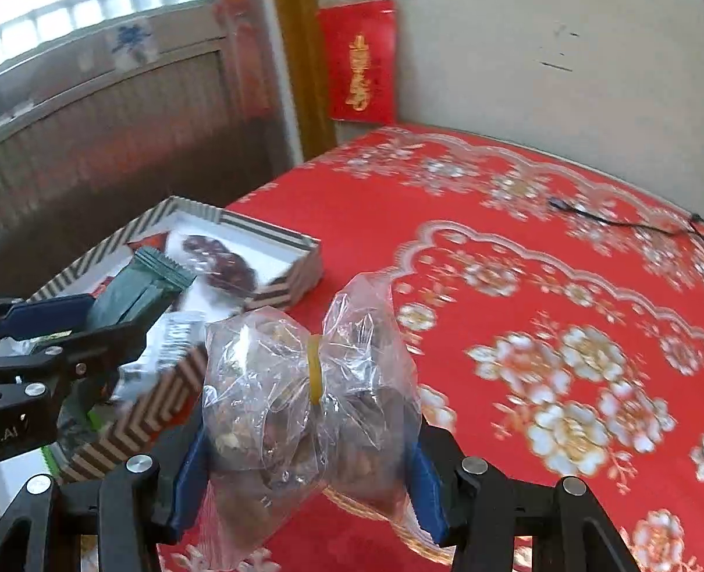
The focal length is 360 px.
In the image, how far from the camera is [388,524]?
0.154 m

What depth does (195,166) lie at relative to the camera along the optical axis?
57.1 centimetres

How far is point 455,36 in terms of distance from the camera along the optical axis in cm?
50.0

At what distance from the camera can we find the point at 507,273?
0.295 meters

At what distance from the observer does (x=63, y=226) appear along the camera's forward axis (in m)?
0.398

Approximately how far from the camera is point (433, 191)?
41.3cm

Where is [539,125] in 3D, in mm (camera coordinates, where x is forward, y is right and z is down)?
(515, 330, -278)

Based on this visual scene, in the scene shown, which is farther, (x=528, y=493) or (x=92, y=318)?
(x=92, y=318)

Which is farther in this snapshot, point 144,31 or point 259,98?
point 259,98

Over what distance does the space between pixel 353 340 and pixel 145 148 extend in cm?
55.0

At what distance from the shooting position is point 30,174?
32.7 cm

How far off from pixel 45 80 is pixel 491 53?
681 mm

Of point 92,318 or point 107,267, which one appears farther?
point 107,267

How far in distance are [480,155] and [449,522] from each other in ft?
1.772

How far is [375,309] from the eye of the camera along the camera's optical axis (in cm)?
11.6

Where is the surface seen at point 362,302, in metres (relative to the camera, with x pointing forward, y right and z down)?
(0.118, 0.003, 0.006)

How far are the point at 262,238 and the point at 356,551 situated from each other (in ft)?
0.861
